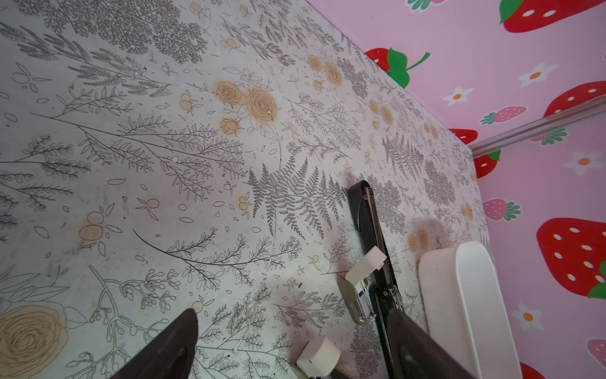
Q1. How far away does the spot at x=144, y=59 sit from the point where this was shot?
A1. about 201mm

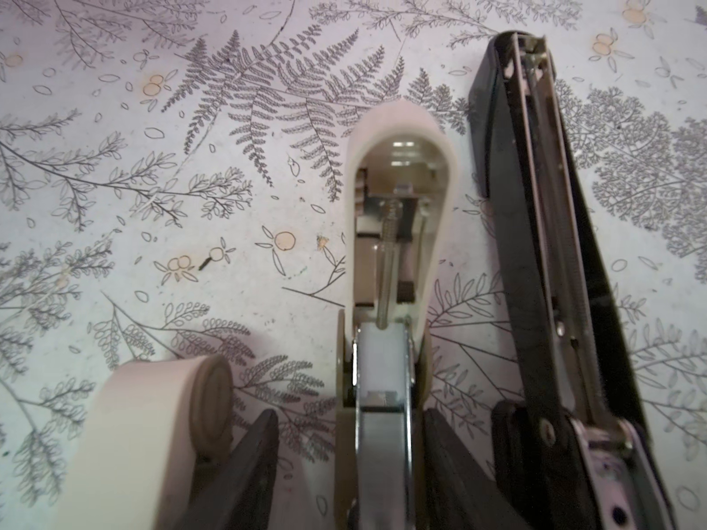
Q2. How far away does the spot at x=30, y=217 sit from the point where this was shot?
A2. about 123mm

